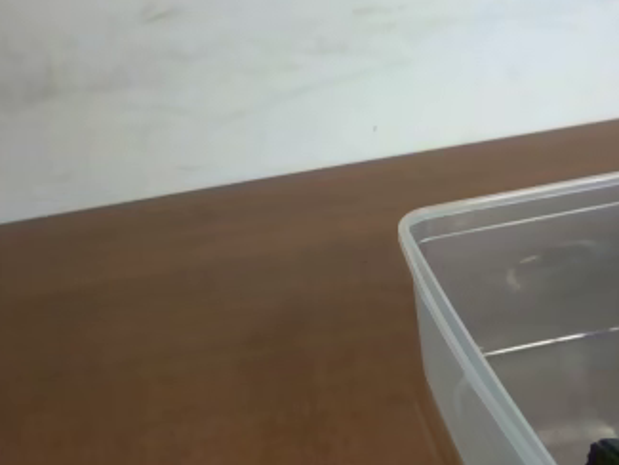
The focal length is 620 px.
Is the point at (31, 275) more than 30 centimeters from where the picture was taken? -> Yes
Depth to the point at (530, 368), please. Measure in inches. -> The camera is 13.7 inches from the point at (530, 368).
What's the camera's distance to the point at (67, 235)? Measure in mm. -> I'd estimate 573 millimeters.
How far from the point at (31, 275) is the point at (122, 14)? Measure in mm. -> Close to 243 millimeters.
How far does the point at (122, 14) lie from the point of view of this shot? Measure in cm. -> Looks like 55.2 centimeters.
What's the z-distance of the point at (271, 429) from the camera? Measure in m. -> Approximately 0.330 meters.
